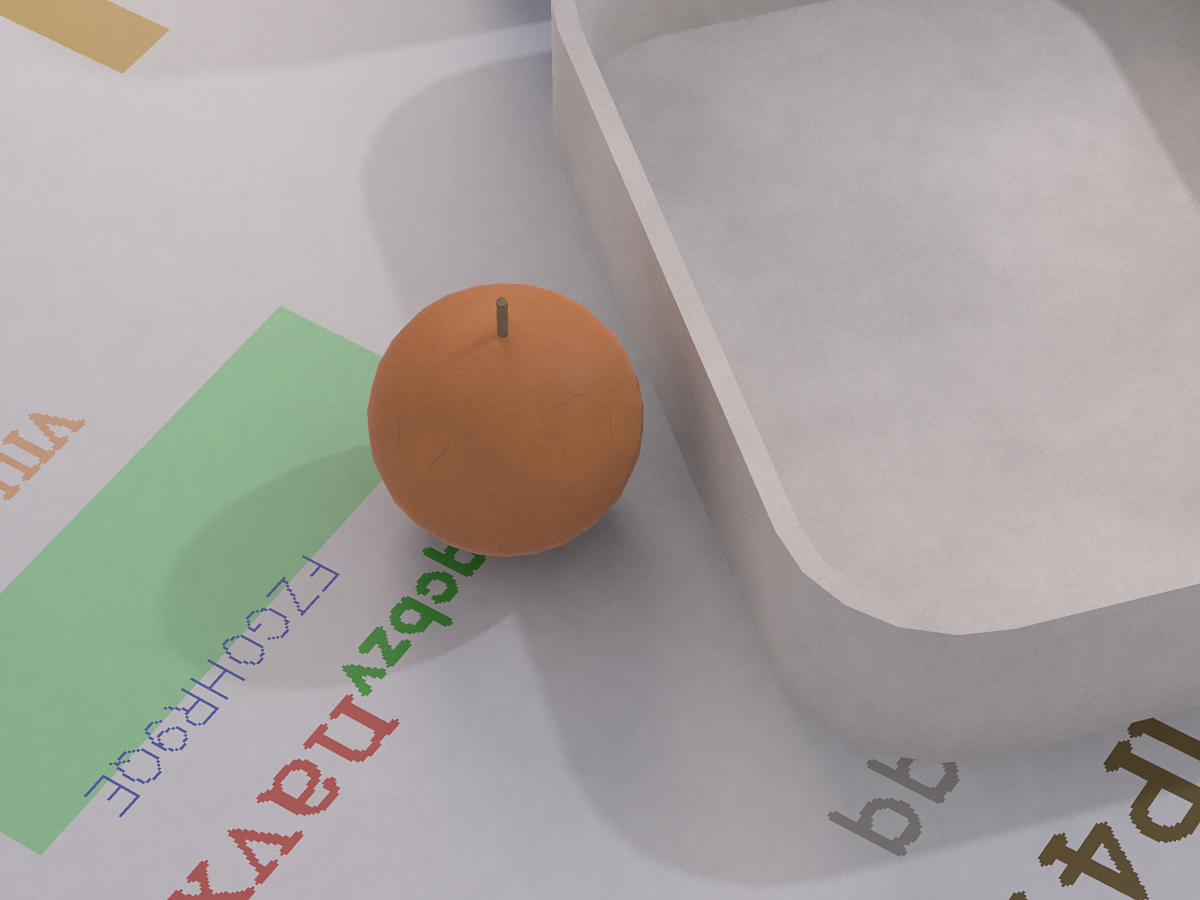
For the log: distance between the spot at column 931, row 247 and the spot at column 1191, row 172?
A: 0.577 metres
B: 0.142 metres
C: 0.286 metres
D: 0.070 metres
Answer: D
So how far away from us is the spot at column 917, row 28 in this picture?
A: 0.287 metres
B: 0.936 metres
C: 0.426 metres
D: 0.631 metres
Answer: B
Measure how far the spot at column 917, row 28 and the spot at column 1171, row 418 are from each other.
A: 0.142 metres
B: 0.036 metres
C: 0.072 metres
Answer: A
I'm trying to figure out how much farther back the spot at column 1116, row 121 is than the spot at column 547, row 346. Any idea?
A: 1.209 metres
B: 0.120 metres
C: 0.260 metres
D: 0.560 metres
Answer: B
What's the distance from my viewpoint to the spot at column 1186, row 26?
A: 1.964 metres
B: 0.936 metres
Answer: B
